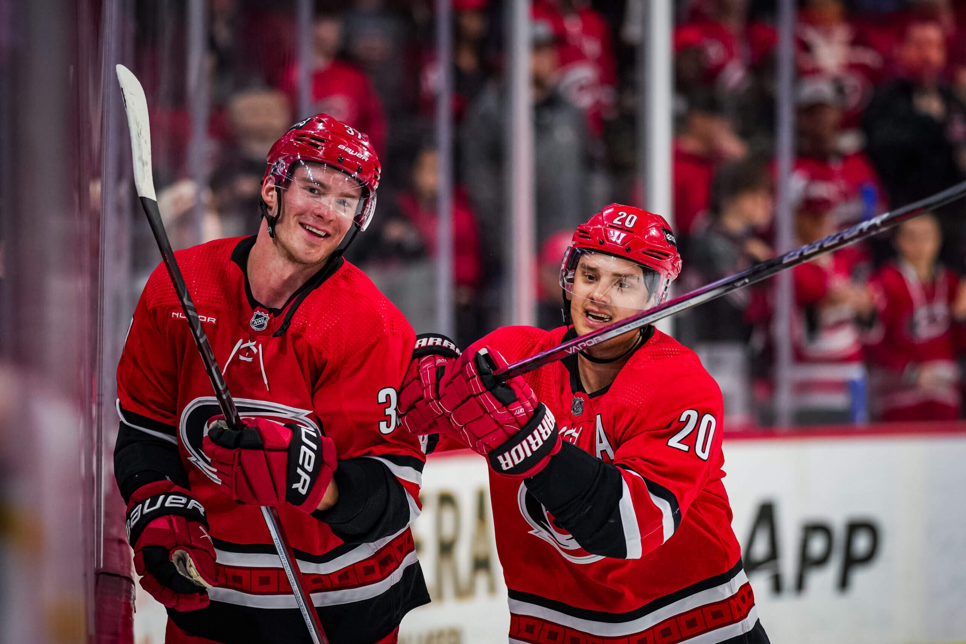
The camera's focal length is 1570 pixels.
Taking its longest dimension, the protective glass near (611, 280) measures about 0.23 m.
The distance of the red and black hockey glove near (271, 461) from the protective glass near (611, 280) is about 0.85 m.
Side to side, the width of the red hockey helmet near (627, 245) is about 0.21 m.
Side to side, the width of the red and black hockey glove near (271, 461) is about 0.16 m.
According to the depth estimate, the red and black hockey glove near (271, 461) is 3.05 m from the camera.
